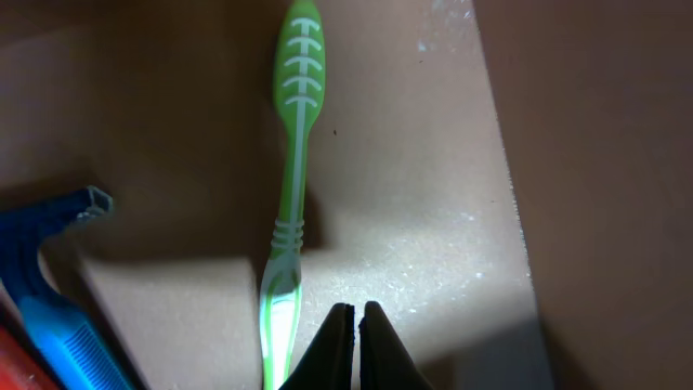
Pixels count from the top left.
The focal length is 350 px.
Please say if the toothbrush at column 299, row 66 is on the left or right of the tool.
Confirmed: left.
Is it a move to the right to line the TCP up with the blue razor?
no
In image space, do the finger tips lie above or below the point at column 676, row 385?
The finger tips appear above the point at column 676, row 385 in the picture.
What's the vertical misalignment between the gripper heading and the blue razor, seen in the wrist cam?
It's 0.4 cm down.
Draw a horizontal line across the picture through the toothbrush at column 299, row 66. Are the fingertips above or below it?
The fingertips appear below the toothbrush at column 299, row 66 in the picture.
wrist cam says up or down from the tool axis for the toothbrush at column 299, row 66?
The gripper should go up.
